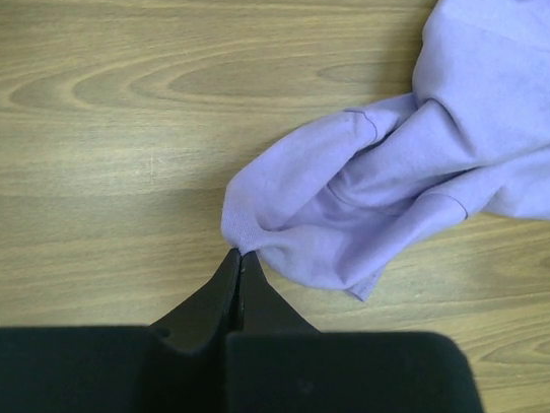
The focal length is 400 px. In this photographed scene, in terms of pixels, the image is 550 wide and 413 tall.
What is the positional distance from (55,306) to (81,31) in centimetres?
16.9

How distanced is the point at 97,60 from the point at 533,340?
0.366 m

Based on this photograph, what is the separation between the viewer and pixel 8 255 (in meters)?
0.233

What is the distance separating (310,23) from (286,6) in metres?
0.018

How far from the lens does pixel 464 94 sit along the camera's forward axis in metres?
0.247

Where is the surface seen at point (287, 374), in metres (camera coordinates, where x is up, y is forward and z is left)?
(-0.013, 0.032, -0.001)

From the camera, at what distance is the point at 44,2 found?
22.7 centimetres

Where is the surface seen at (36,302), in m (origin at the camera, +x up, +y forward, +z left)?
(-0.060, 0.237, 0.148)

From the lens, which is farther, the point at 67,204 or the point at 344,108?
the point at 344,108

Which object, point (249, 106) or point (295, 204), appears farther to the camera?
point (249, 106)

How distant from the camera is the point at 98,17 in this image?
0.766ft

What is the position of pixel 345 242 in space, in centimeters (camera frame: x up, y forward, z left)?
(-2.3, 25.6, -4.5)

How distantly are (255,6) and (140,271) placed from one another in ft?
0.600

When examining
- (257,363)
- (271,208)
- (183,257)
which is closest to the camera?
(257,363)

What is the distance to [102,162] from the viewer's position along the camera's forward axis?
240 mm

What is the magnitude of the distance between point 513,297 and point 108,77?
0.323m

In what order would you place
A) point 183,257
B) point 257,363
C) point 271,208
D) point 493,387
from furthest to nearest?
point 493,387 → point 183,257 → point 271,208 → point 257,363

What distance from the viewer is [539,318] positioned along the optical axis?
0.306 metres

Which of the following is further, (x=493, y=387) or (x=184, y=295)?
(x=493, y=387)

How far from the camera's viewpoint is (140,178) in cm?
24.4

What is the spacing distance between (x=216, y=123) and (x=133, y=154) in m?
0.055

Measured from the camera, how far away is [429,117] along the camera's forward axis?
24.7cm

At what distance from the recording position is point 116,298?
0.809ft
